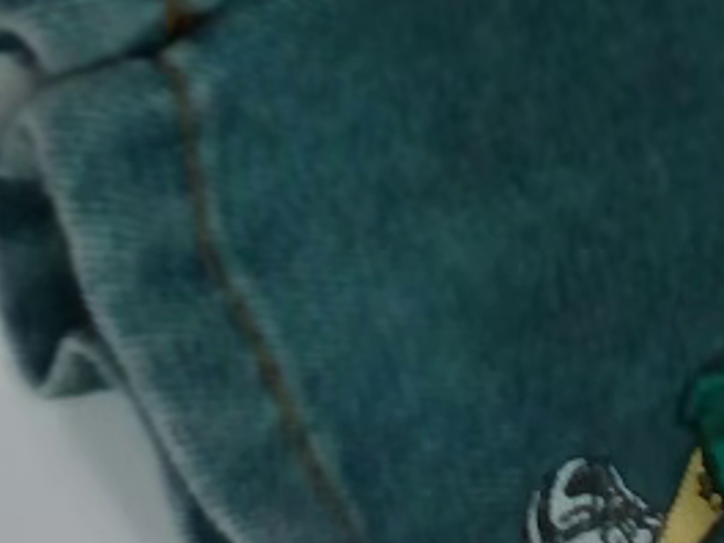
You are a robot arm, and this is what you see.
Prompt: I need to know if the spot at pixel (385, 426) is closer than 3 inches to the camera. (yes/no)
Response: No.

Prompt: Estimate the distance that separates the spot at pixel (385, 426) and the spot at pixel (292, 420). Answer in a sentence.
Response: distance from the spot at pixel (385, 426) to the spot at pixel (292, 420) is roughly 0.5 inches

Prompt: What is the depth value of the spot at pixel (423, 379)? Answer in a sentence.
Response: From where the picture was taken, the spot at pixel (423, 379) is about 7.7 inches away.

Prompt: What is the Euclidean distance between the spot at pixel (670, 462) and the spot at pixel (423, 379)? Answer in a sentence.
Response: The Euclidean distance from the spot at pixel (670, 462) to the spot at pixel (423, 379) measures 1.4 inches.

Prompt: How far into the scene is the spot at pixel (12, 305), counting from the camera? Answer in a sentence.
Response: In camera coordinates, the spot at pixel (12, 305) has a depth of 7.5 inches.

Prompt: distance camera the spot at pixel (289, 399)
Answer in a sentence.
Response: The spot at pixel (289, 399) is at a depth of 7.4 inches.

